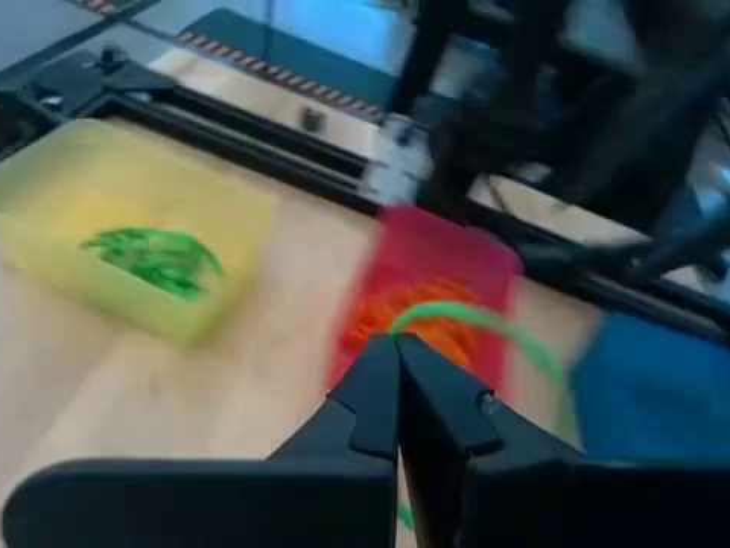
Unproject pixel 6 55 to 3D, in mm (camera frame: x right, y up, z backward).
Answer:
(-1490, 908, -1984)

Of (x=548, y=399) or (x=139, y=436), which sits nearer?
(x=139, y=436)

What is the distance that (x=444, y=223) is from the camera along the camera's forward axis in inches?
17.37

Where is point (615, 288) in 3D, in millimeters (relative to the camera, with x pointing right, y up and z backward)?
(268, -16, -536)

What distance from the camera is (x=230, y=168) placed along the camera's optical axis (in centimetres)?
51.6

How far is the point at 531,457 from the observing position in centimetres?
5.8

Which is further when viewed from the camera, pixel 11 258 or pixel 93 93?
pixel 93 93

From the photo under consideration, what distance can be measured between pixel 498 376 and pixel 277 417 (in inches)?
6.28

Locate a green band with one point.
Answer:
[443,309]

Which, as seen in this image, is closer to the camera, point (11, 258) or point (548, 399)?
point (11, 258)

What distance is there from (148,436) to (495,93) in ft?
1.24

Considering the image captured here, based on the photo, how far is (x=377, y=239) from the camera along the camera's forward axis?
42.7 centimetres

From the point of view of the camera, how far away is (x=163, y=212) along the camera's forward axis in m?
0.45

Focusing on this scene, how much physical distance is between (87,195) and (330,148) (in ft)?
0.84

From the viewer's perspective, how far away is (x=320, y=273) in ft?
1.49

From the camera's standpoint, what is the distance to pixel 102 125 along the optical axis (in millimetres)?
402

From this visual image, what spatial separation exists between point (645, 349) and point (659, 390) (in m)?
0.05

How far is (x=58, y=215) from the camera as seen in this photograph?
0.41 metres
